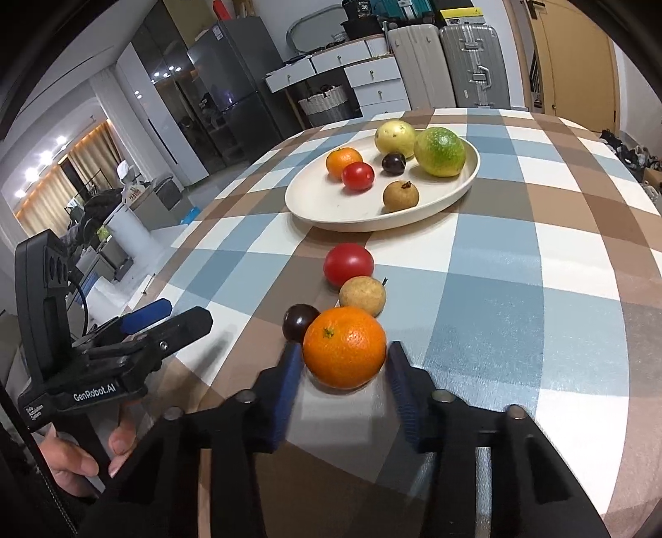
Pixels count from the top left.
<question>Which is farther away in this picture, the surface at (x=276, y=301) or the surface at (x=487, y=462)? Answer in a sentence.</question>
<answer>My answer is the surface at (x=276, y=301).</answer>
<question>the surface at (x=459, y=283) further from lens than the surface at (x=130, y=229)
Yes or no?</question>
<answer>No.</answer>
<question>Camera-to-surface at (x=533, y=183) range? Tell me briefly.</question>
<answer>About 180 mm.</answer>
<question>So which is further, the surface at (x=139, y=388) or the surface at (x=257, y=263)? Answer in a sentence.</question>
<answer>That would be the surface at (x=257, y=263).</answer>
